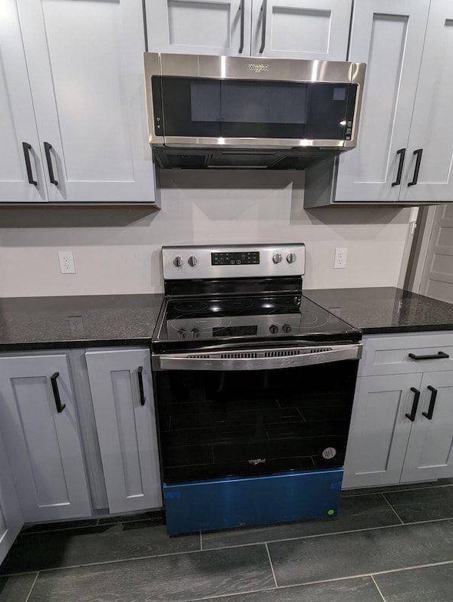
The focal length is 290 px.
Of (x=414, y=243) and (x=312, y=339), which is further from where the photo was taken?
(x=414, y=243)

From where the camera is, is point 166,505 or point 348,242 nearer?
point 166,505

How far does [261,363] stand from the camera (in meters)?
1.03

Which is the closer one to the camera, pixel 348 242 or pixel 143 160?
pixel 143 160

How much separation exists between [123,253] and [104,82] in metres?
0.76

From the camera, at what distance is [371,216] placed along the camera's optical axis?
5.58 feet

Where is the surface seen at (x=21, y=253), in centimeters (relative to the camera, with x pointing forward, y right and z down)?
(151, -109, -26)

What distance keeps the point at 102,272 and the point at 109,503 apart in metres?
1.11

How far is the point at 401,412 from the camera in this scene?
133cm

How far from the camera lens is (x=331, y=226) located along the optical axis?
66.7 inches

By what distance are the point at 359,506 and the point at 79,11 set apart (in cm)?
242

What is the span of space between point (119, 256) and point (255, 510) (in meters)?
1.40

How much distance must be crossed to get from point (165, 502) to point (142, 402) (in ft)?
1.50

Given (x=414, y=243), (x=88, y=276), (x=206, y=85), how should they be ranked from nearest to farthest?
(x=206, y=85) < (x=88, y=276) < (x=414, y=243)

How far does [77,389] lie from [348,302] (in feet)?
4.35

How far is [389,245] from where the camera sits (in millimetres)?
1758

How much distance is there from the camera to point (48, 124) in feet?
3.68

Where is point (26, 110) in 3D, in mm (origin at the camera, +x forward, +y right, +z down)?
(1097, -772, -732)

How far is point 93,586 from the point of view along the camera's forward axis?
3.61 ft

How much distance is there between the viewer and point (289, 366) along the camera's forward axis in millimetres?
1059

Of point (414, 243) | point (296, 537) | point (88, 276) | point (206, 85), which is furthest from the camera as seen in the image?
point (414, 243)

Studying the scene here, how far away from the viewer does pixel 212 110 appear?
1075mm

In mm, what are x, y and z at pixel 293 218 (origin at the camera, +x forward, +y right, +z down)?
(1654, 379, -468)
